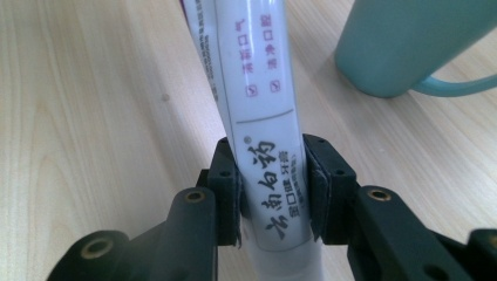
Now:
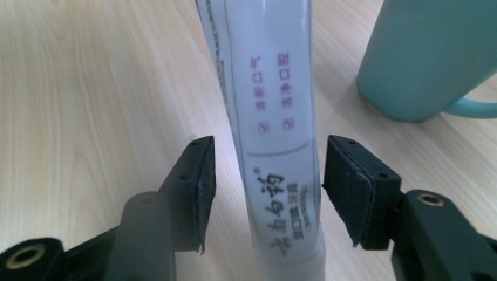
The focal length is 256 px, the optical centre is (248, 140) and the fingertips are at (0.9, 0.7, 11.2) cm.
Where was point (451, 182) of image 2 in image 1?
[410, 154]
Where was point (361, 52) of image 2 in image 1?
[341, 24]
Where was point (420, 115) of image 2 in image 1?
[390, 91]
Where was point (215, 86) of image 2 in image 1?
[191, 45]
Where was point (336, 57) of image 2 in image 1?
[317, 28]
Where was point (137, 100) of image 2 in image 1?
[108, 55]
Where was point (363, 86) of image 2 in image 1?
[340, 59]
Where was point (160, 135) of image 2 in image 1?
[131, 92]
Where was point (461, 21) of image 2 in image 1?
out of view
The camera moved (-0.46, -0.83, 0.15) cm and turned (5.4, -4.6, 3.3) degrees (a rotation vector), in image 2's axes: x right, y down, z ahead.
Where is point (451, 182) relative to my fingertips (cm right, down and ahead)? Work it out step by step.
In image 1: (410, 154)
Lens distortion: small
Without the rotation = (410, 154) rotated by (-5.4, 4.6, -3.3) degrees = (443, 169)
Parallax in y = 169 - 182 = -13 px
Pixels from centre = 169 - 140 = 29 px
Depth = (focal length * move down - pixels from centre * move ahead) / parallax = (256 * (-0.83) - 29 * 0.15) / (-13) = (-212.48 - 4.35) / (-13) = -216.83 / (-13) = 16.7 cm
Right of the camera ≈ 13.5 cm
Down from the camera ≈ 2.8 cm
Offset = (right, down, depth) - fingertips = (13.5, 2.8, 16.7) - (0.9, 0.7, 11.2) = (12.6, 2.1, 5.5) cm
Between the fingers? no
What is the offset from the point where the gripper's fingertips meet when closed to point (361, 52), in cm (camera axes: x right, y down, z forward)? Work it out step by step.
In image 1: (341, 24)
Lens distortion: small
Without the rotation = (341, 24) rotated by (-5.4, 4.6, -3.3) degrees = (355, 43)
Parallax in y = 43 - 52 = -9 px, too small to triangulate
Depth by eye ≈ 24.4 cm
Right of the camera ≈ 10.9 cm
Down from the camera ≈ -8.5 cm
Offset = (right, down, depth) - fingertips = (10.9, -8.5, 24.4) - (0.9, 0.7, 11.2) = (10.0, -9.2, 13.2) cm
Between the fingers? no
